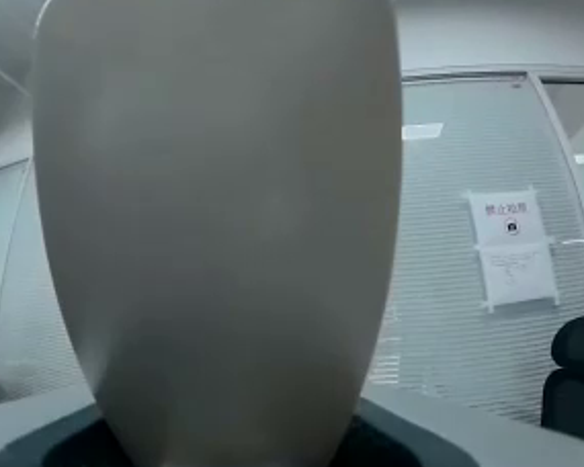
- measured depth of the surface at column 390, row 320: 1.2 m
- camera range to the surface at column 484, row 341: 1.1 m
- depth to the surface at column 42, row 332: 1.4 m
- the surface at column 470, row 15 depth estimate: 1.6 m
- measured depth of the surface at column 486, row 48: 1.5 m
- range to the surface at column 509, row 138: 1.3 m
- the surface at column 412, row 238 depth (from camera): 1.3 m
- Distance (the surface at column 509, row 138, the surface at column 390, row 320): 1.0 m
